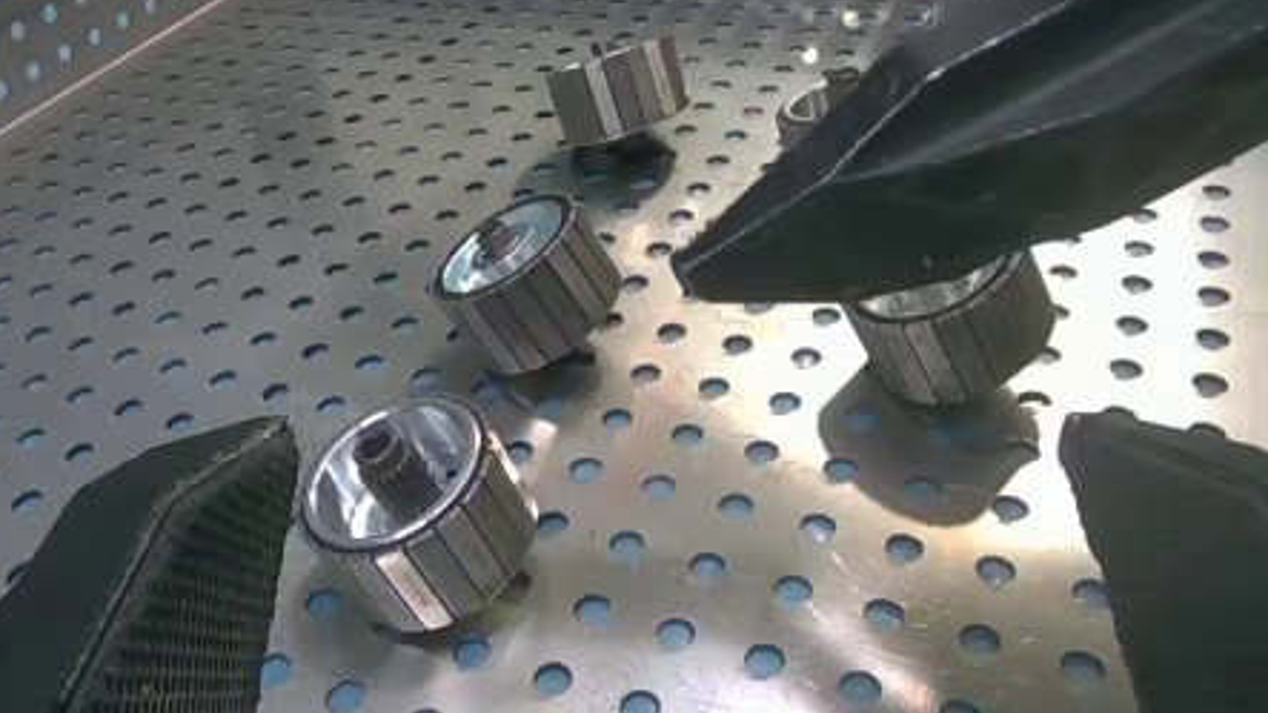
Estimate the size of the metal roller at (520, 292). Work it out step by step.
Real size ≈ 3.3 cm
Endpoints: (472, 338), (591, 226)
Size in pixels = sqrt((591 - 472)^2 + (338 - 226)^2) = 163 px
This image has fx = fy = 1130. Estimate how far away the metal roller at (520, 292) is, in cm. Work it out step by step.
Distance from the camera = focal length * real size / size in pixels = 1130 * 3.3 / 163 = 22.9 cm
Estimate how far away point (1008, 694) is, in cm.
16.8
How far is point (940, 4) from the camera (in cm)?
37.1
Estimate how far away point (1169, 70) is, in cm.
10.2
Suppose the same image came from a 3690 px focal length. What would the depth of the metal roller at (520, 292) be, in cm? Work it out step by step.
Distance from the camera = focal length * real size / size in pixels = 3690 * 3.3 / 163 = 74.7 cm
